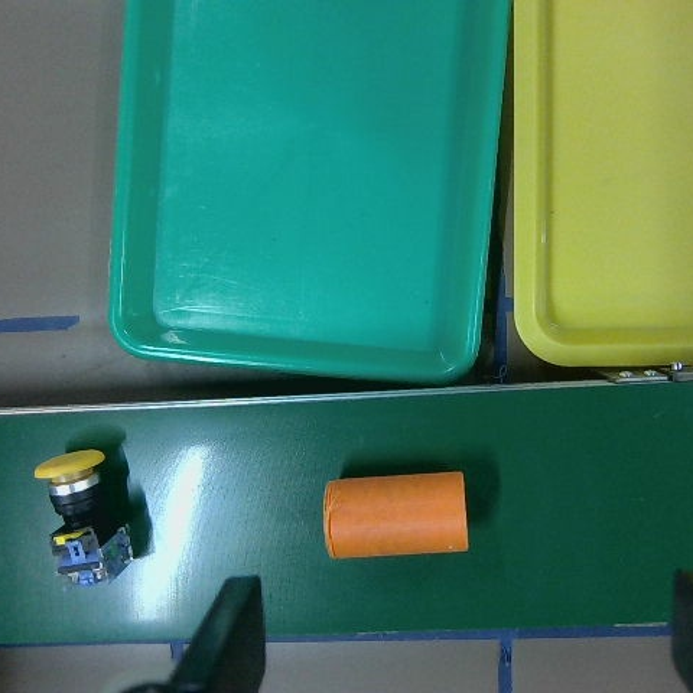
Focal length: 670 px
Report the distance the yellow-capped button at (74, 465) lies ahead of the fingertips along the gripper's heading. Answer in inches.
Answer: Close to 9.2 in.
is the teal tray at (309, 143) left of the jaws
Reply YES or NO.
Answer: YES
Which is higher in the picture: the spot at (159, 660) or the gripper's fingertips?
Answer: In the picture, the gripper's fingertips appear higher than the spot at (159, 660).
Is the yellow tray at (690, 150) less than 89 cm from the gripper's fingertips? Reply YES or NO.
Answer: YES
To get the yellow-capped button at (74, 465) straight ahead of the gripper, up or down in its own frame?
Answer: Go down.
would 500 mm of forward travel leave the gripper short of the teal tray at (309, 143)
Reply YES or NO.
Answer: NO
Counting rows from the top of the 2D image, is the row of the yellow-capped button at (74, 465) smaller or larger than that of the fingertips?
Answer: The row number is smaller for the yellow-capped button at (74, 465).
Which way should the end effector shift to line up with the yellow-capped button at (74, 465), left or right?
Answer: The answer is left.
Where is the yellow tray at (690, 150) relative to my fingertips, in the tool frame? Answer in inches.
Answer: Go 6.9 in to the right, 6.2 in up and 12.3 in forward.
